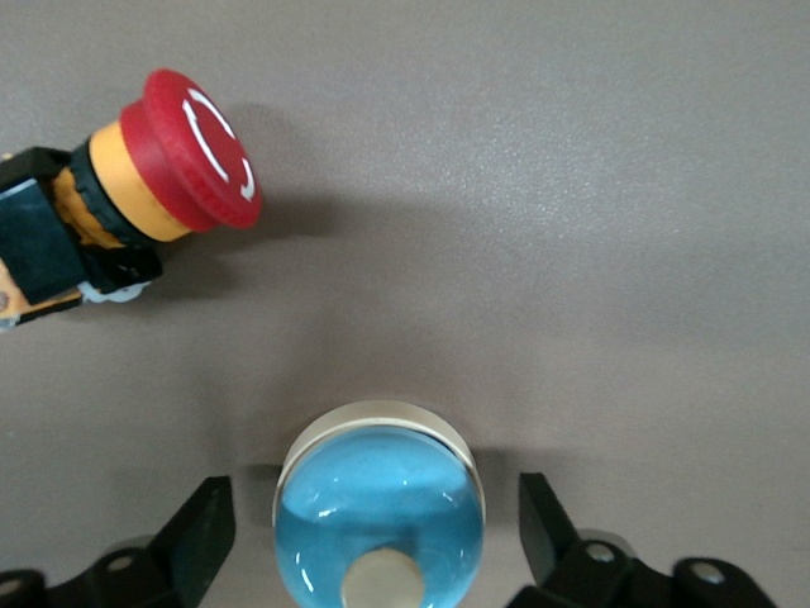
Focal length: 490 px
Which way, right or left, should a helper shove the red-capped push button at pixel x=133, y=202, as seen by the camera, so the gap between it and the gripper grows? left
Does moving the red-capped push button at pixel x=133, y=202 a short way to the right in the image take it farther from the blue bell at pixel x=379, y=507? no
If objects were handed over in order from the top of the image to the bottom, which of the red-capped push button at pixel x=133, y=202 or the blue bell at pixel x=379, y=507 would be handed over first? the red-capped push button
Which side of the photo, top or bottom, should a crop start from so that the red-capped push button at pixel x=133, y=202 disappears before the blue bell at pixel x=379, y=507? top
